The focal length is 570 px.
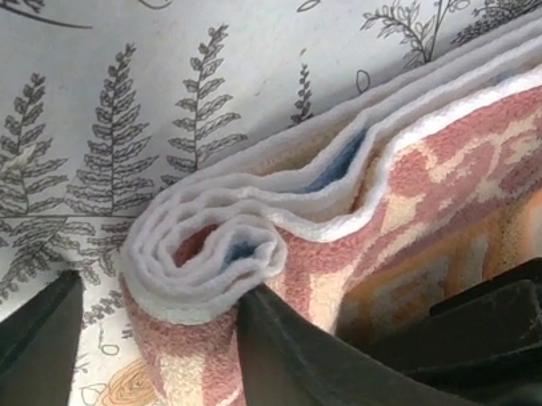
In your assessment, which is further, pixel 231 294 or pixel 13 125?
pixel 231 294

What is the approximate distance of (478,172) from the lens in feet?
0.605

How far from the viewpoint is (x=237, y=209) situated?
0.135m

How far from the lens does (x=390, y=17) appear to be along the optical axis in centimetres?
14.1

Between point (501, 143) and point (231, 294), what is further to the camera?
point (501, 143)

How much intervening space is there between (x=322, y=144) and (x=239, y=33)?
0.041 metres

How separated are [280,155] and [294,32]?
31mm

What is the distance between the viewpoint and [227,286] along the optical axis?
5.20 inches

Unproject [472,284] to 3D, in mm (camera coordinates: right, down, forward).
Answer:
(76, 32, 239)

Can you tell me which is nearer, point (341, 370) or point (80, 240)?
point (341, 370)

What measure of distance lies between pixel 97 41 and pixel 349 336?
6.24 inches

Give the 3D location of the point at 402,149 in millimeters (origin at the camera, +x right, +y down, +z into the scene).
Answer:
(32, -13, 152)

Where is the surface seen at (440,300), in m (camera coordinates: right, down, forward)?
(0.064, 0.038, 0.236)

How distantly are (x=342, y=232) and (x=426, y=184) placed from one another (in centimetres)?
3.7

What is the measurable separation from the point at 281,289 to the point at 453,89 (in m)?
0.067

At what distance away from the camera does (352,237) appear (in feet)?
0.503

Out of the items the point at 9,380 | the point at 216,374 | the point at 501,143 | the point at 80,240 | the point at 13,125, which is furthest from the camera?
the point at 501,143

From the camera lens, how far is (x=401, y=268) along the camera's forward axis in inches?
8.20

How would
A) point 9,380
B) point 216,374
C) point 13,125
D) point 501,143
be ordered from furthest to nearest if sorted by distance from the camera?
point 501,143 > point 216,374 > point 13,125 > point 9,380

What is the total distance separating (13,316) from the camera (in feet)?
0.335

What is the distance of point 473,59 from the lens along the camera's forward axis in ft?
0.525

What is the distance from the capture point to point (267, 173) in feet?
0.469
